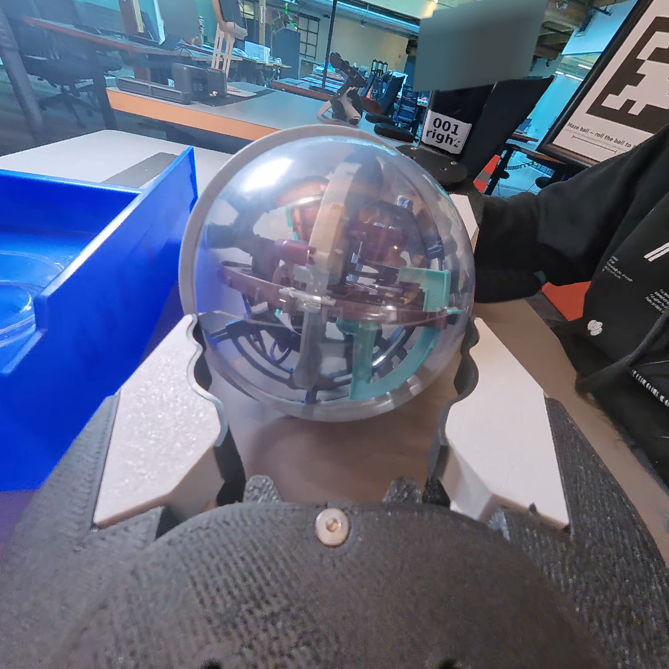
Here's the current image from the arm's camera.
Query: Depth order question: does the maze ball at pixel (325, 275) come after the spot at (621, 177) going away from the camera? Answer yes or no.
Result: no
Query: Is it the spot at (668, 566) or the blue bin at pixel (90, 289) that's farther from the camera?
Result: the spot at (668, 566)
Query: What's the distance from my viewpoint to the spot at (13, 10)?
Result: 95.3 inches
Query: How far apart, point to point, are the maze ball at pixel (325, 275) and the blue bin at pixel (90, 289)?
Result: 4.2 inches
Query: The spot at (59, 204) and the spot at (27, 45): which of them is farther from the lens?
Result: the spot at (27, 45)
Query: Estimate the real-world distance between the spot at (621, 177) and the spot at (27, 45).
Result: 177.9 inches
